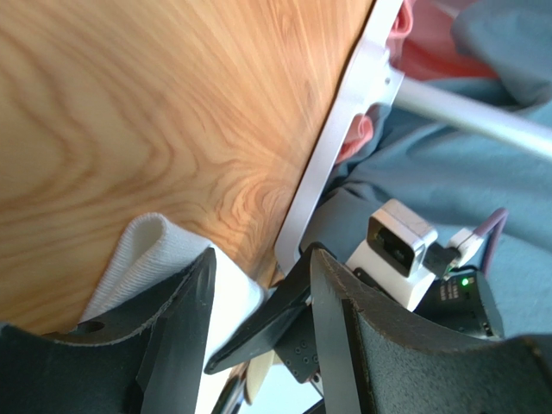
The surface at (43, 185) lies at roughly 2.4 inches from the camera.
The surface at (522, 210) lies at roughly 14.7 inches from the camera.
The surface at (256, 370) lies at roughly 23.8 inches from the camera.
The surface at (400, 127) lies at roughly 16.8 inches from the camera.
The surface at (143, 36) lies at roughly 2.7 inches from the camera.
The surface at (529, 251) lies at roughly 14.0 inches from the camera.
